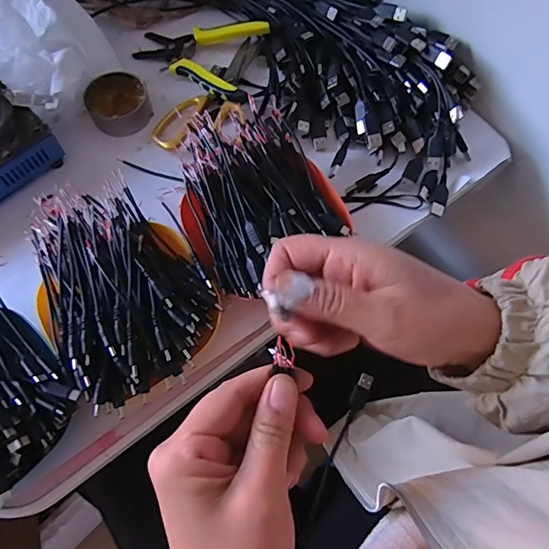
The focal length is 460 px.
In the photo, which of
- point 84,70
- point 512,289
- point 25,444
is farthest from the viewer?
point 84,70

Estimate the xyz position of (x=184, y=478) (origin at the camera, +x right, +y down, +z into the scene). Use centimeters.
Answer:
(-4.0, 9.0, 20.6)

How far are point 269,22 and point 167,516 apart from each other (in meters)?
0.50

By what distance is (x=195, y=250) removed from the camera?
400mm

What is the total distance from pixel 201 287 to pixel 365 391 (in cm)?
18.4

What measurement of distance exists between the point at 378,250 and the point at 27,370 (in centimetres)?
27.3

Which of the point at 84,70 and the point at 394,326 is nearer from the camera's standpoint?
the point at 394,326

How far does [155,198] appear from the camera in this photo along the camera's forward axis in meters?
0.46

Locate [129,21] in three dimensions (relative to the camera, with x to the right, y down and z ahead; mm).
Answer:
(-169, -295, 541)

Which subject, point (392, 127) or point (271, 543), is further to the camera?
point (392, 127)

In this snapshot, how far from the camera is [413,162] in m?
0.47

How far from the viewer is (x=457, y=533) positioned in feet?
0.74

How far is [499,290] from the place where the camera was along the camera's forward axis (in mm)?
265

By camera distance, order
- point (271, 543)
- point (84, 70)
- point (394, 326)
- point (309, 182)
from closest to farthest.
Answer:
point (271, 543) < point (394, 326) < point (309, 182) < point (84, 70)

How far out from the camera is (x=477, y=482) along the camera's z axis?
251mm

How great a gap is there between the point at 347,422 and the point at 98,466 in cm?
21.7

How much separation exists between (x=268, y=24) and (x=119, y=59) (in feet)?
0.56

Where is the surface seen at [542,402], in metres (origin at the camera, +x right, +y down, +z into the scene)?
(0.148, 0.070, 0.256)

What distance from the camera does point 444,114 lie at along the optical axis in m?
0.46

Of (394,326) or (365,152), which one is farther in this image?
(365,152)

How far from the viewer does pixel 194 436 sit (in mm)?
214

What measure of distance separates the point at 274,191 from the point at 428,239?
1.350ft

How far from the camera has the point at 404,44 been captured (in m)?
0.46
